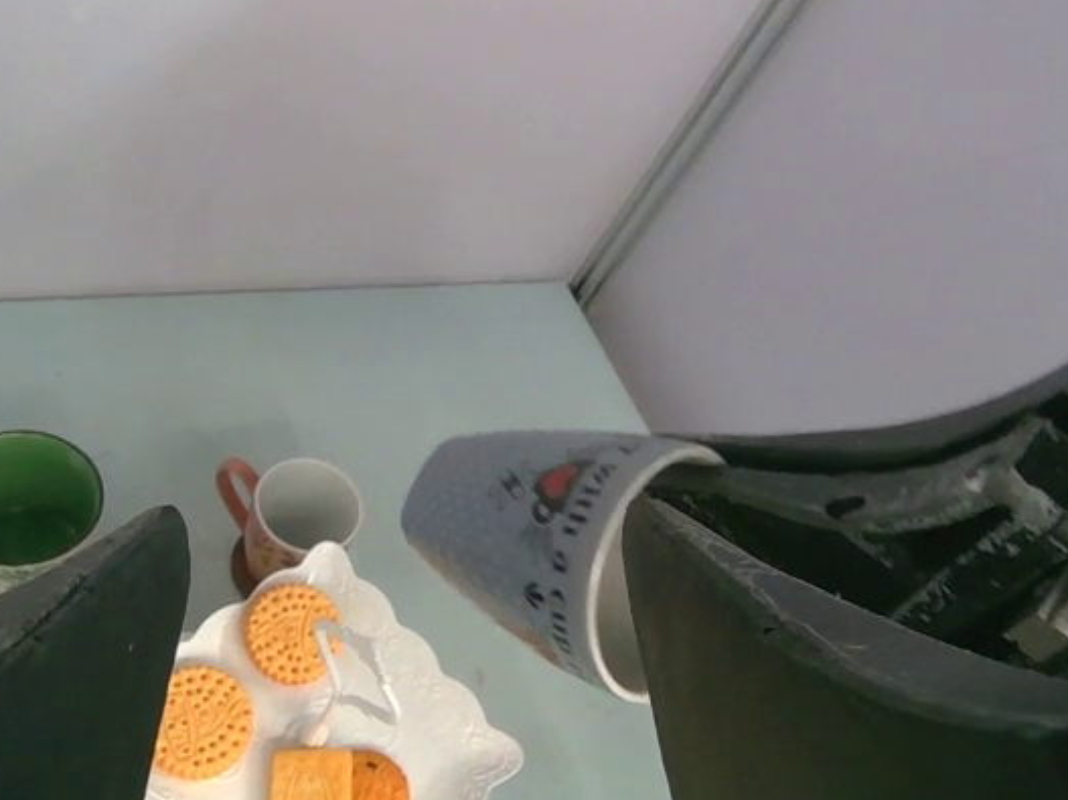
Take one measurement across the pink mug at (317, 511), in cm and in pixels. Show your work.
True size ≈ 9.1 cm
Edges: (238, 526), (360, 503)
Size in the image = √((360 - 238)² + (526 - 503)²) = 124 px
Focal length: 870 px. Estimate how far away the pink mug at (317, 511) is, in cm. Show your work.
Distance = focal length · true size / size in the image = 870 · 9.1 / 124 = 63.8 cm
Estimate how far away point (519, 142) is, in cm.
85.7
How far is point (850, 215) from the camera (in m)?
0.790
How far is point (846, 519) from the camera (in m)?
0.188
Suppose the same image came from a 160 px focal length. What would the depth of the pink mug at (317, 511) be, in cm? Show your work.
Distance = focal length · true size / size in the image = 160 · 9.1 / 124 = 11.7 cm
